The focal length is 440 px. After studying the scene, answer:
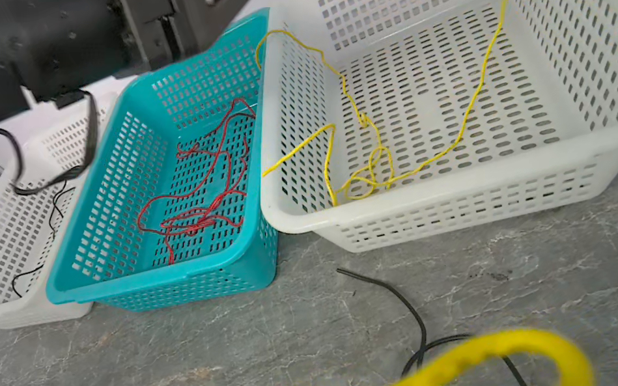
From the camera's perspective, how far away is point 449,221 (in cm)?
36.9

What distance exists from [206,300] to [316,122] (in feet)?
0.710

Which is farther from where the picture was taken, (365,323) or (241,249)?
(365,323)

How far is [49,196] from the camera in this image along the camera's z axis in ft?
2.351

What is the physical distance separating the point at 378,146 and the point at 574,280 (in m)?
0.198

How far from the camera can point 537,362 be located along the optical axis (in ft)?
1.058

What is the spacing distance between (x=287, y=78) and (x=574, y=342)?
31.7 centimetres

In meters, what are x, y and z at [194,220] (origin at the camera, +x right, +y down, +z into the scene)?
(-0.148, 0.033, 0.540)

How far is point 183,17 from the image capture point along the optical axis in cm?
19.5

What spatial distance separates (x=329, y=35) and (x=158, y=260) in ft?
1.115

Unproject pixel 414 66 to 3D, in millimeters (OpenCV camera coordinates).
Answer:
(107, -129, 523)

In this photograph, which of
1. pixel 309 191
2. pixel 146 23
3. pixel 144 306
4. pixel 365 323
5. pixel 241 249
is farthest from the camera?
pixel 144 306

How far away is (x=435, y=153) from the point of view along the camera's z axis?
1.452ft

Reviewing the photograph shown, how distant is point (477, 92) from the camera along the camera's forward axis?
46.3cm

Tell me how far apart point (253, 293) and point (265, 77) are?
206 millimetres

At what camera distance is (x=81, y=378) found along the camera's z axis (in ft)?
1.541

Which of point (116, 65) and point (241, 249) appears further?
point (241, 249)

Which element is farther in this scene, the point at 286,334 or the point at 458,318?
the point at 286,334

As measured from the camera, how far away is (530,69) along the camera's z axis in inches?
18.08

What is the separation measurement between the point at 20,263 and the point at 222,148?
1.272 feet

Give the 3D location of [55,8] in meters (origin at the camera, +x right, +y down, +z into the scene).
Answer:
(-0.116, -0.080, 0.183)

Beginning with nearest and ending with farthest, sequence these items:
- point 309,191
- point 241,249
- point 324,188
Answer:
point 241,249, point 309,191, point 324,188

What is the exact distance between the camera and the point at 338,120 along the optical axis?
1.711 ft
